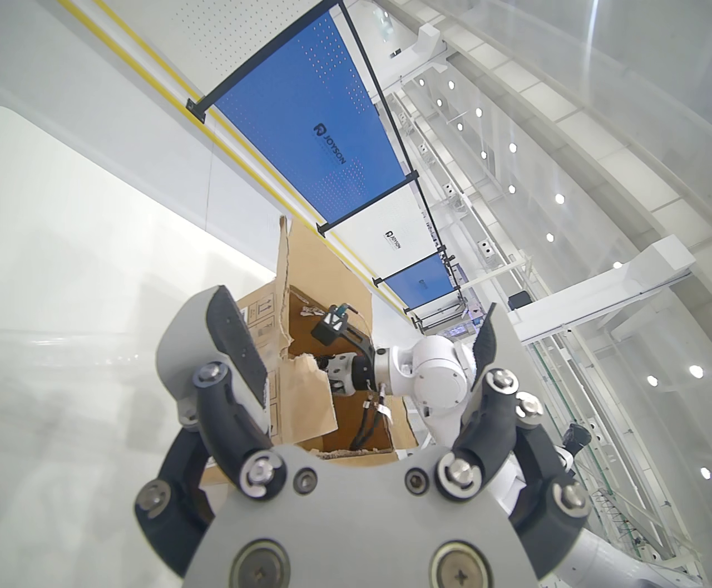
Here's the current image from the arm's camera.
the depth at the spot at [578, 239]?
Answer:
Looks like 23.0 ft.
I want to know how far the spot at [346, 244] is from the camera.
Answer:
Its depth is about 10.8 ft.
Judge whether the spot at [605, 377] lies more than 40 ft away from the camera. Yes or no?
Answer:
no
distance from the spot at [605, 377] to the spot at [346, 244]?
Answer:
I get 27.5 ft.
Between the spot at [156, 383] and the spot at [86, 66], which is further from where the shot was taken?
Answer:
I'd go with the spot at [86, 66].
